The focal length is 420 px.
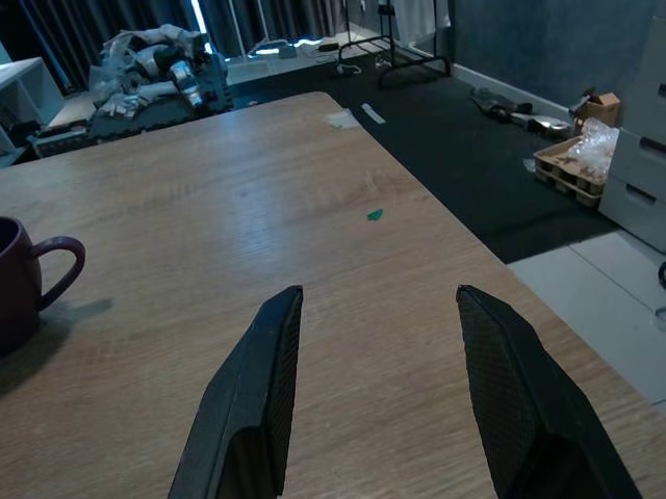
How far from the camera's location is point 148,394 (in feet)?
0.723

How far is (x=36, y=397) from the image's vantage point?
0.230 metres

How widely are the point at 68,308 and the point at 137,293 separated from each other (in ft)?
0.158

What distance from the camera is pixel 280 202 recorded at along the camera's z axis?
14.20 inches

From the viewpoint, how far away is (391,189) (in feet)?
1.146

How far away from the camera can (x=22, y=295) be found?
0.258 meters

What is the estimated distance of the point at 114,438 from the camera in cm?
20.3

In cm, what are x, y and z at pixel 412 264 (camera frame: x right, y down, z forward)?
(5.0, 1.2, 26.9)

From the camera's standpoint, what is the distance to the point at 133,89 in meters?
1.757

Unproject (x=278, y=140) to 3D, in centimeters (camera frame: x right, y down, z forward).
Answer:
(-6.0, -11.7, 46.9)

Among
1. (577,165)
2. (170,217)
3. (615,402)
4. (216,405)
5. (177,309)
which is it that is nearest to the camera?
(216,405)

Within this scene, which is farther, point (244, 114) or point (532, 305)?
point (244, 114)

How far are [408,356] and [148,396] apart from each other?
13.5 centimetres

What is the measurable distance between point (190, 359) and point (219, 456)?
184mm

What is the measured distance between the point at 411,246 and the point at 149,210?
24.7 cm

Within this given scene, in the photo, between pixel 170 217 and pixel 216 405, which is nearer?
pixel 216 405

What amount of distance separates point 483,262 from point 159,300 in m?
0.209

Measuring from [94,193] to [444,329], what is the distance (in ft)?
1.267

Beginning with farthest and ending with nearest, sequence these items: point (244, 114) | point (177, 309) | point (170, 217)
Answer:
point (244, 114), point (170, 217), point (177, 309)

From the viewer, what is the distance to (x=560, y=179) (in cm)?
155.7

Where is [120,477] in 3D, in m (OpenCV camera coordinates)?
(-0.094, 0.102, 0.187)

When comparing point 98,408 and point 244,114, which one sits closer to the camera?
point 98,408

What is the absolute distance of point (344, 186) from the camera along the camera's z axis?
365 millimetres
